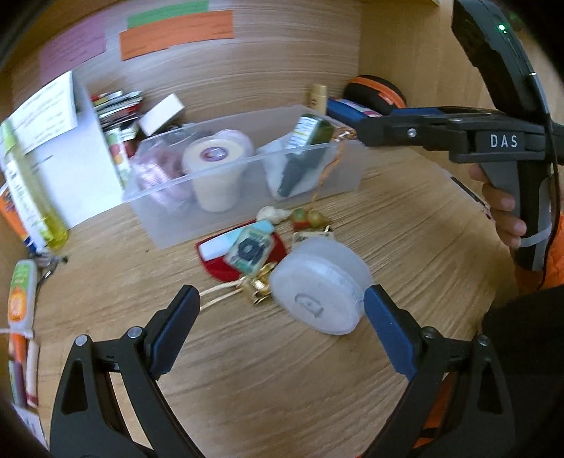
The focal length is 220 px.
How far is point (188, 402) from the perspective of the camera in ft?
0.340

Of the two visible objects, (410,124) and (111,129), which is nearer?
(410,124)

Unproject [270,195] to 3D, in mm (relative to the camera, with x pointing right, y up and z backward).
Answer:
(-11, 33, -220)

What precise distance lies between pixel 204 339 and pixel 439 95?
1.698 ft

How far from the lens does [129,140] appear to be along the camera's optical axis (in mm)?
233

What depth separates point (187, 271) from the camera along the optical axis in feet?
0.606

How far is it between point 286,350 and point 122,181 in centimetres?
30.7

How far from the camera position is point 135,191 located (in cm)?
16.7

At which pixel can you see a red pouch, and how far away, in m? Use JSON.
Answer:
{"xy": [215, 266], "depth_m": 0.177}

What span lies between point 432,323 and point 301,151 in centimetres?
19.9

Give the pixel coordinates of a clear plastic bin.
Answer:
[169,229]

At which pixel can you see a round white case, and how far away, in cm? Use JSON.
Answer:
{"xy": [319, 285], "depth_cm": 11.8}

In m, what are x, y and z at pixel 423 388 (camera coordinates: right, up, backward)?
(0.041, -0.047, -0.040)

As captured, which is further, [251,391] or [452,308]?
[452,308]

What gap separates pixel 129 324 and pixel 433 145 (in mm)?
252

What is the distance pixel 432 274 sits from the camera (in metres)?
0.178

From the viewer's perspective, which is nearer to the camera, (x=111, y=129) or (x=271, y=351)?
(x=271, y=351)

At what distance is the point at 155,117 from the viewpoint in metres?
0.259

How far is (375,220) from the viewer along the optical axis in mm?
234

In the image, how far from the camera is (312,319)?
0.139 meters
